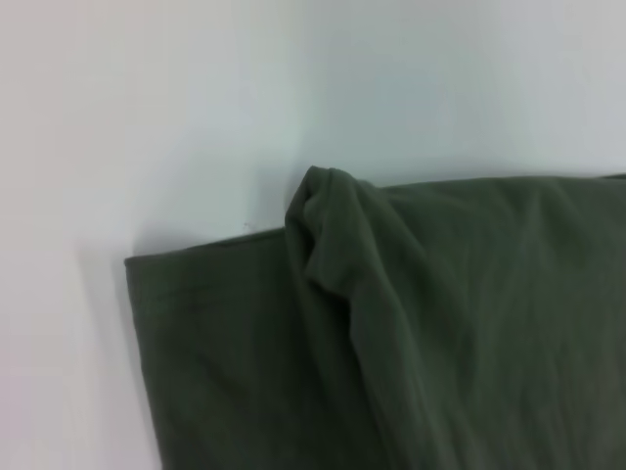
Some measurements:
[request] How far are the small peak at (x=328, y=192) and the spot at pixel (x=120, y=414) from each other? Reply in plain English.
[reply] The vector from the small peak at (x=328, y=192) to the spot at pixel (x=120, y=414) has a length of 99 mm.
[request] What's the depth of the small peak at (x=328, y=192) in this frame? Reply in plain English.
[reply] Along the camera's viewing axis, the small peak at (x=328, y=192) is 205 mm out.
[request] The spot at pixel (x=120, y=414) — depth? Reply in plain English.
[reply] Relative to the camera, the spot at pixel (x=120, y=414) sits at a depth of 191 mm.
